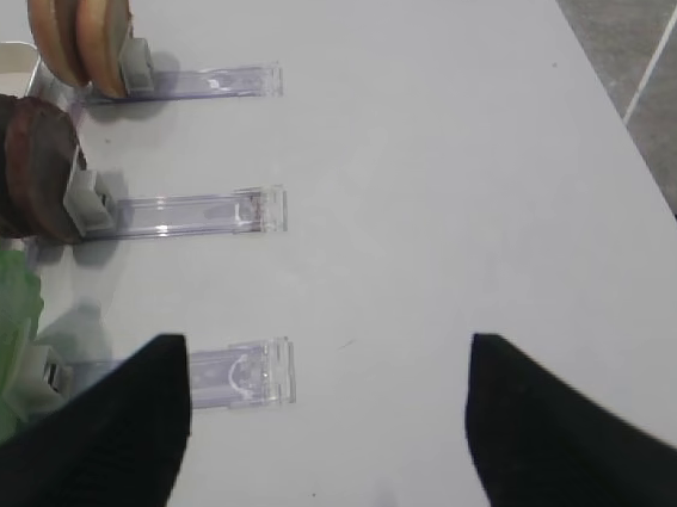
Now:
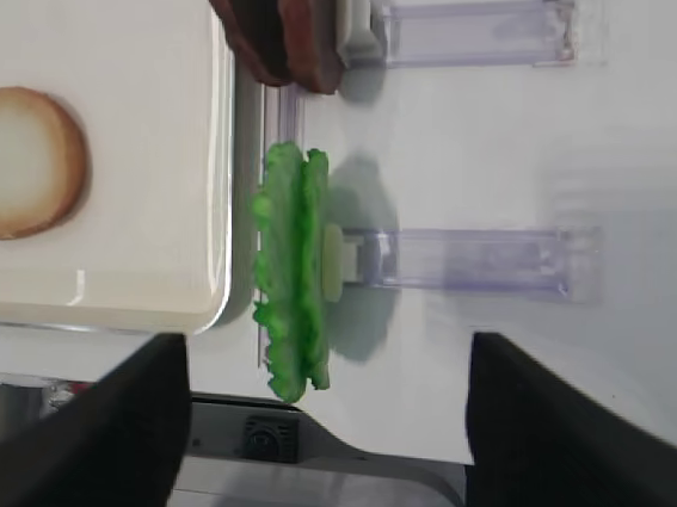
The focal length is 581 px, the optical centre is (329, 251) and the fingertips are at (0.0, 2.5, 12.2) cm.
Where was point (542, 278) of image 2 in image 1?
[244, 391]
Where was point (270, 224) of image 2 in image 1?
out of view
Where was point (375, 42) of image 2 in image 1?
[105, 213]
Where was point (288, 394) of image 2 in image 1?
out of view
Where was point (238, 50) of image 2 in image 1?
out of view
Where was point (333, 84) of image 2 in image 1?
[58, 228]
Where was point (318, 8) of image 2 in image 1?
[40, 153]
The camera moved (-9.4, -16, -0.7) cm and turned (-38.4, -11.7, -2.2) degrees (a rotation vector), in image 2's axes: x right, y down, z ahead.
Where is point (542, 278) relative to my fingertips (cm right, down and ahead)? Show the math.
Same point in image 1: (244, 391)
Lens distortion: small
With the camera's turn undone = (244, 391) rotated by (38.4, 11.7, 2.2) degrees = (369, -20)
Disparity in y = -20 - 278 = -298 px
Pixels from centre = -20 - 251 = -271 px
Depth = (focal length * move down - pixels from centre * move ahead) / disparity = (581 * (-16) - (-271) * (-0.7)) / (-298) = (-9296 - 189.7) / (-298) = -9485.7 / (-298) = 31.8 cm
Right of the camera = (x - centre x) * depth / focal length = (542 - 329) * 31.8 / 581 = 11.7 cm
Down from the camera = (y - centre y) * depth / focal length = (278 - 251) * 31.8 / 581 = 1.5 cm
From the fingertips = (right, down, depth) - fingertips = (11.7, 1.5, 31.8) - (0.0, 2.5, 12.2) = (11.7, -1.0, 19.6) cm
Would the fingertips close on that exact spot? no
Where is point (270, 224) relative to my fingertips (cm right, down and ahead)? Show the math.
Same point in image 1: out of view, so can't triangulate
Depth ≈ 21.7 cm
Right of the camera = (x - centre x) * depth / focal length = (270 - 329) * 21.7 / 581 = -2.2 cm
Down from the camera = (y - centre y) * depth / focal length = (224 - 251) * 21.7 / 581 = -1.0 cm
From the fingertips = (right, down, depth) - fingertips = (-2.2, -1.0, 21.7) - (0.0, 2.5, 12.2) = (-2.2, -3.5, 9.5) cm
Would the fingertips close on that exact spot? no
